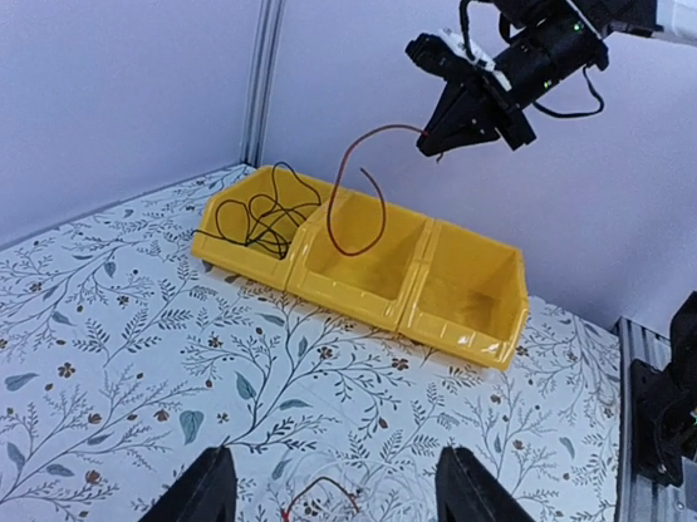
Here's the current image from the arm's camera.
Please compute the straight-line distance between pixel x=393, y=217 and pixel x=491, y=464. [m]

0.324 metres.

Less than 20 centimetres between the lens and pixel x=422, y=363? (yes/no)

No.

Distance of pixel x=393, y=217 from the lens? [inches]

21.5 inches.

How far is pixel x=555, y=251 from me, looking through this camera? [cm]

61.0 centimetres.

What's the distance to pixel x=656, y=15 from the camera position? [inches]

10.2 inches.

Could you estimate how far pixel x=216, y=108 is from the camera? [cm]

68.9 centimetres.

